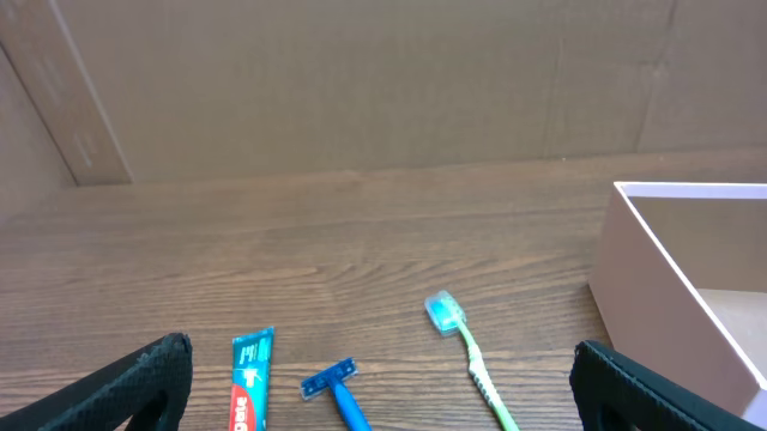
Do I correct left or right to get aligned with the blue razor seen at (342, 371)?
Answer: Easy: left.
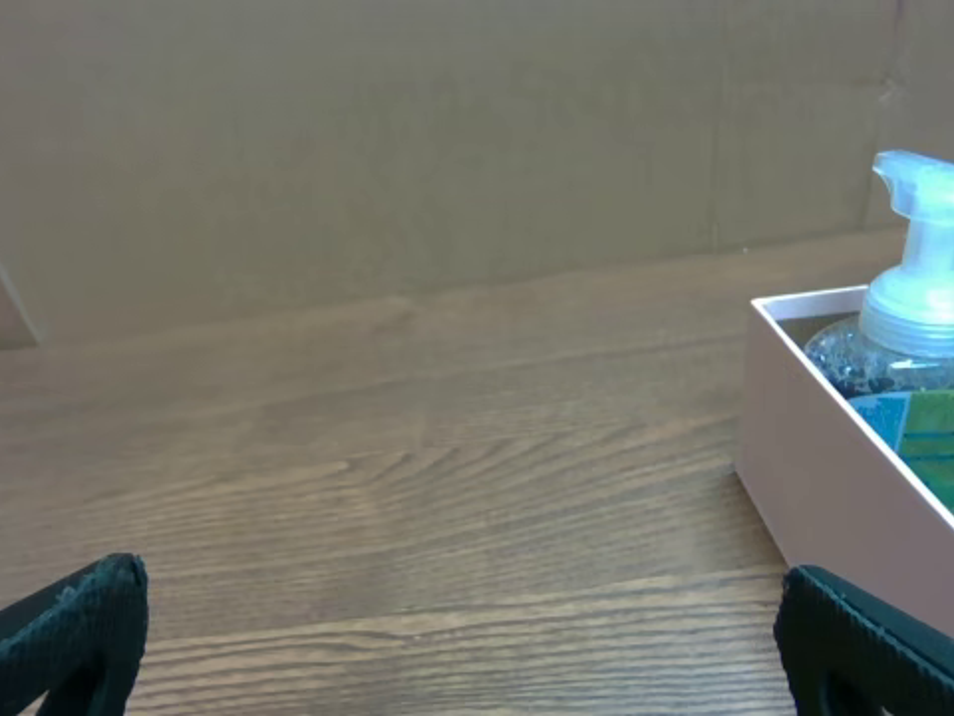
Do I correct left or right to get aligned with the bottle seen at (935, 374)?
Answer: Easy: right.
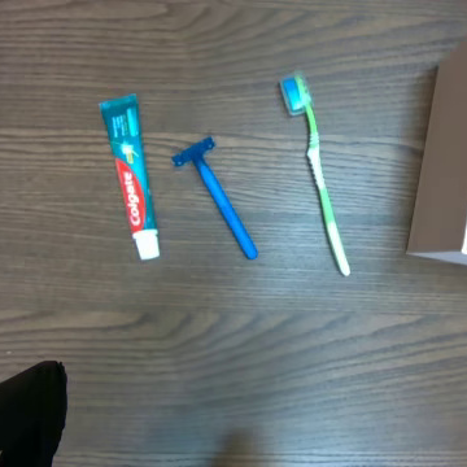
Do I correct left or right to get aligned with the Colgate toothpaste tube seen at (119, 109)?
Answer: Easy: left.
